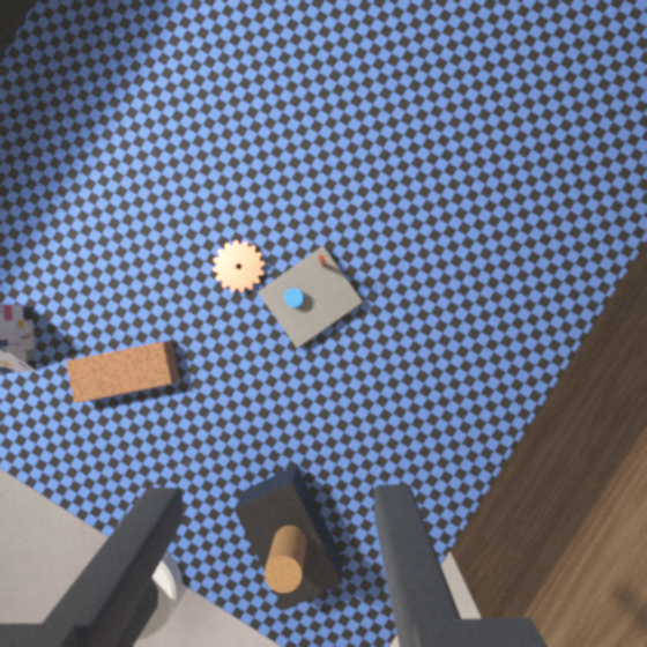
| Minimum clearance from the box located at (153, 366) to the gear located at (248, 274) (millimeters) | 73 |
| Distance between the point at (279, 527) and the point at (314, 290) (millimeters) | 212 |
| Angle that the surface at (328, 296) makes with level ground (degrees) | 0 |
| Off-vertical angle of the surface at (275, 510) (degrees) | 90 |
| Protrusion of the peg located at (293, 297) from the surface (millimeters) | 13 |
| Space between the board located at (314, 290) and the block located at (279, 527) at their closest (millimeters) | 113 |
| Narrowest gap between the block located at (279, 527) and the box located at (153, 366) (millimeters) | 123 |
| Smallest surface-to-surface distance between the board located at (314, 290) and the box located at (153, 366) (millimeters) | 97 |
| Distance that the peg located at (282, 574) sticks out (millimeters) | 53 |
